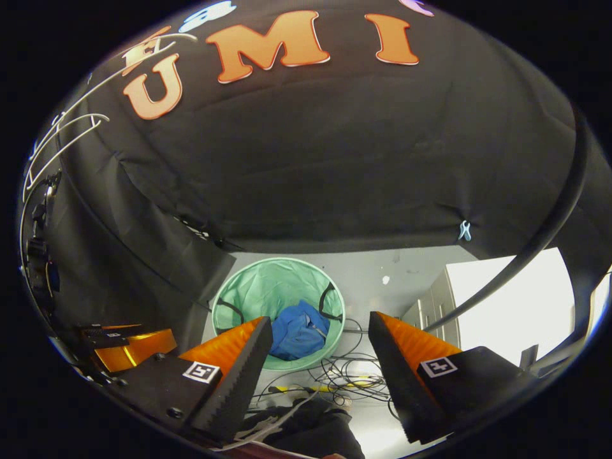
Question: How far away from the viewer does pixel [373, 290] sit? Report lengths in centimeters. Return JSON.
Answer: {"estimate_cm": 102.5}

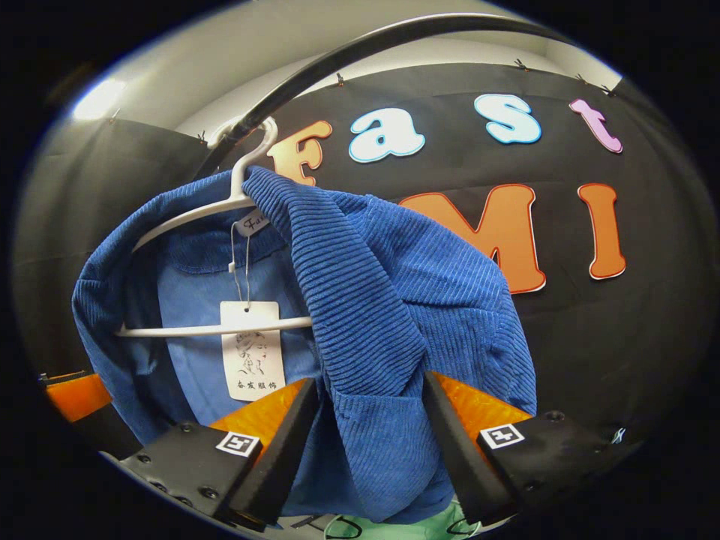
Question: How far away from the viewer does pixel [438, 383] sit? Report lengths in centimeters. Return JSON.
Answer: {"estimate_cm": 11.0}

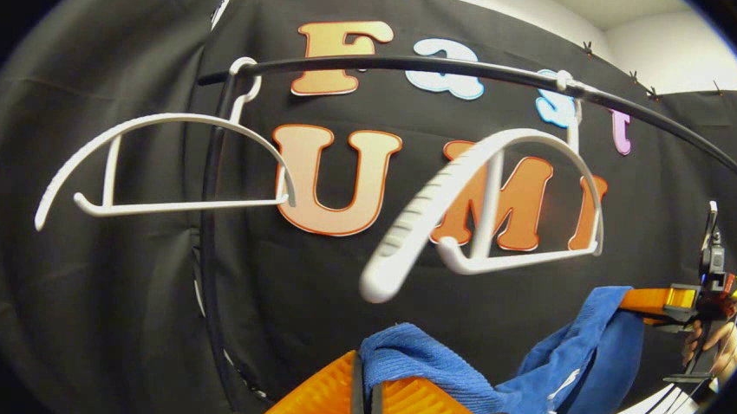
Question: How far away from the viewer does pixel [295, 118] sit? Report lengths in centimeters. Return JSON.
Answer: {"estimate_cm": 66.8}

